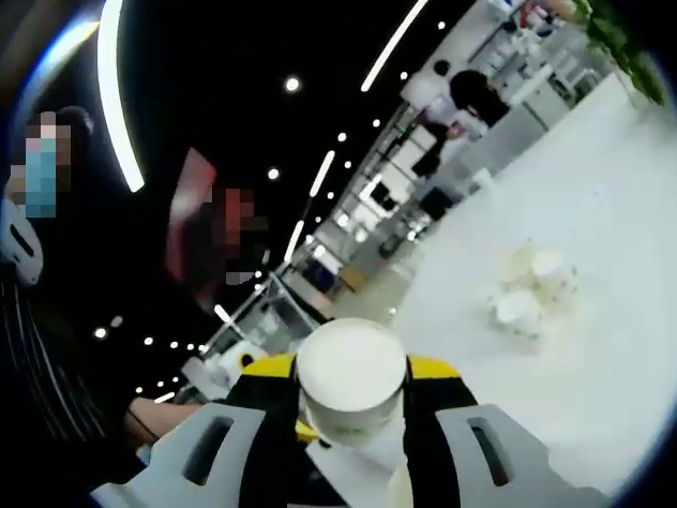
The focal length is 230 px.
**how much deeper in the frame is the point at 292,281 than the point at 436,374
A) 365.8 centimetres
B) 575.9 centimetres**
B)

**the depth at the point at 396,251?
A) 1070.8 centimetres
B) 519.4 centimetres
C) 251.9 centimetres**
B)

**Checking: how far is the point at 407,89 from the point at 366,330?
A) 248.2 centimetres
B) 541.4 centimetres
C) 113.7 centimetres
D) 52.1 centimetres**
B)

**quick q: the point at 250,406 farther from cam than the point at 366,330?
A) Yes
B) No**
B)

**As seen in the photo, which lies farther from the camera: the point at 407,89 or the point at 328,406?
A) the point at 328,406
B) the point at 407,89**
B)

